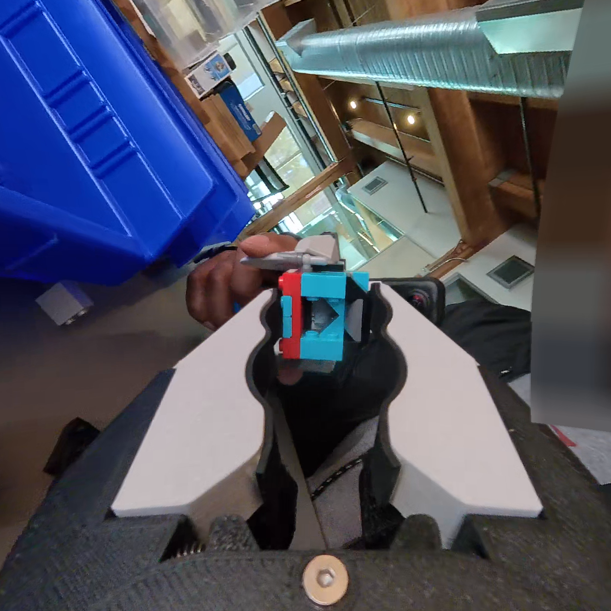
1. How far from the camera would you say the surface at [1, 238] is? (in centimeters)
The surface at [1, 238] sits about 12.9 cm away.
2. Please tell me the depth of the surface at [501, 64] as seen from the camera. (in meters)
About 2.200 m.
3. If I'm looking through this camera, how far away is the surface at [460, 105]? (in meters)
Close to 3.685 m.
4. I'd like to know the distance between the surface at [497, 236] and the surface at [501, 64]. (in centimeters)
Somewhere around 270.0 cm.
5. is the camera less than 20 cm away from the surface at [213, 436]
Yes.
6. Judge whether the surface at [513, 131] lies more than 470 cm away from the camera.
No.
